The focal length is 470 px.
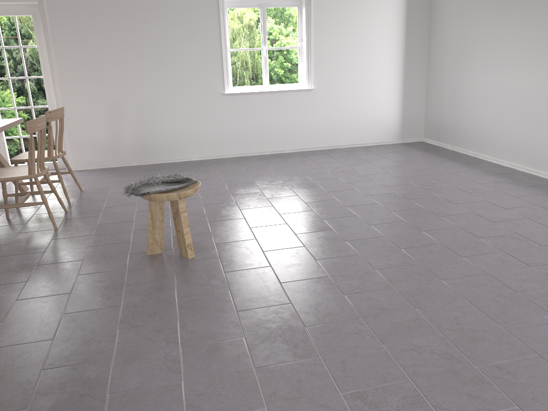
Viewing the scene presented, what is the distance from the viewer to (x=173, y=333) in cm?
235

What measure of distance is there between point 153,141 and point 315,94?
2275 mm

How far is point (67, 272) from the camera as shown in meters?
3.09

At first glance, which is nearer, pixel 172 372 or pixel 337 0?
pixel 172 372

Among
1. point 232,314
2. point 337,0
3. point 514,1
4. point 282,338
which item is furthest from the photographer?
point 337,0

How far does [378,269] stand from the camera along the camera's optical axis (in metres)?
2.95

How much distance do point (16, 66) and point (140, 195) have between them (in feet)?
12.8

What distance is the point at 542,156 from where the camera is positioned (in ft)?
16.0

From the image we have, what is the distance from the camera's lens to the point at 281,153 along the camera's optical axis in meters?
6.63

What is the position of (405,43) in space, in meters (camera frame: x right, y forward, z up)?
(1.83, 6.61, 2.26)

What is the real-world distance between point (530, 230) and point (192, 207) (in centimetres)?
277

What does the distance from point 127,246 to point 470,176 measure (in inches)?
140

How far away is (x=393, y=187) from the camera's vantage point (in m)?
4.75

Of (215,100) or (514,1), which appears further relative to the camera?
(215,100)

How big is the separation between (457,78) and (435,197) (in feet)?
8.27

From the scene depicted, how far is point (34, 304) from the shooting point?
8.85ft

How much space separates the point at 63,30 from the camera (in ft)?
18.4

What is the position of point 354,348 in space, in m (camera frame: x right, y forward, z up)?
(0.37, 2.17, -0.65)

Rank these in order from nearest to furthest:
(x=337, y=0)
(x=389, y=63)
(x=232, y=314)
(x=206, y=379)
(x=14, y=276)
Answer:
1. (x=206, y=379)
2. (x=232, y=314)
3. (x=14, y=276)
4. (x=337, y=0)
5. (x=389, y=63)

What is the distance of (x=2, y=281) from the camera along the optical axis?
9.86 feet

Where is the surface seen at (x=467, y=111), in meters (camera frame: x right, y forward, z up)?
(2.44, 5.99, 1.19)

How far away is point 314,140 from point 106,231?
365 centimetres

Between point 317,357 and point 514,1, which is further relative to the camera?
point 514,1
